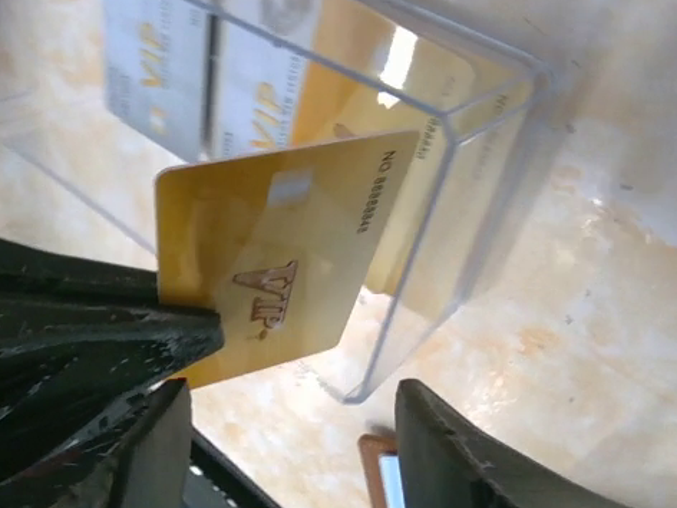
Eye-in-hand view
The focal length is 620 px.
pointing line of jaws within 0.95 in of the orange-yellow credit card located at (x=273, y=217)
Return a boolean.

false

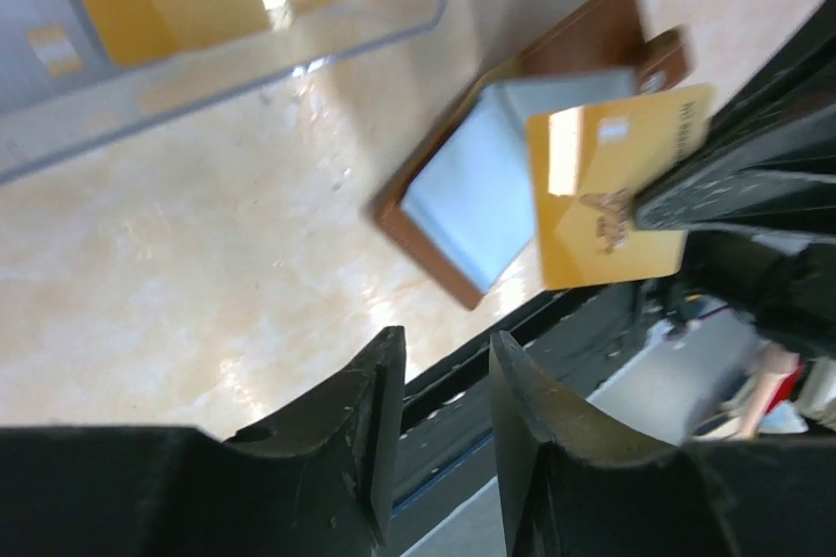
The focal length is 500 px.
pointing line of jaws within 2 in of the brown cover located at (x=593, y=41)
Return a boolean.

false

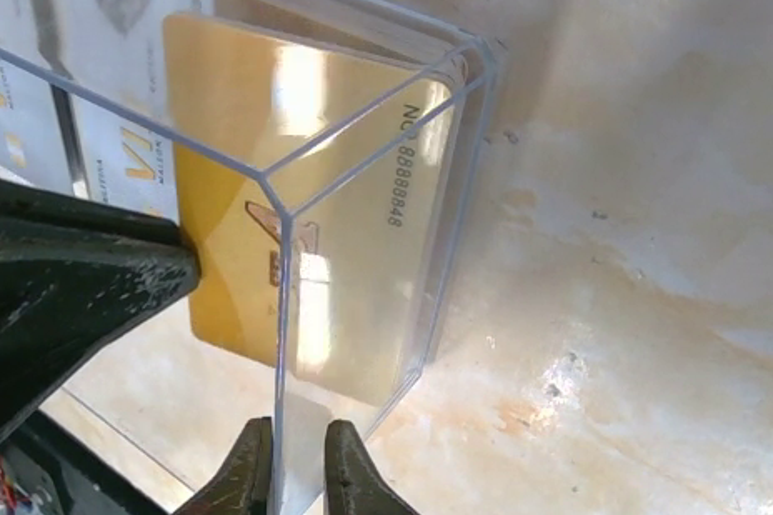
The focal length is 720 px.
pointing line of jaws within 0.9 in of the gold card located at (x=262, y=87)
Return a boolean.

false

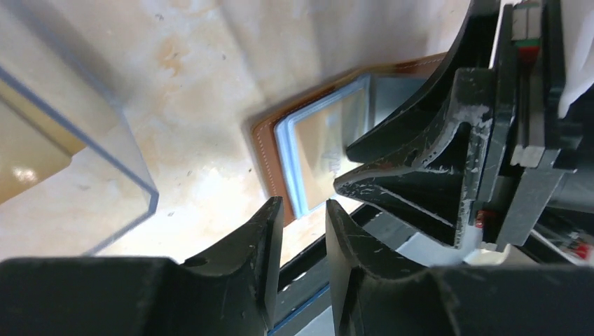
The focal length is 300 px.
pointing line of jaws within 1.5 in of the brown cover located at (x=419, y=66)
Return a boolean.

false

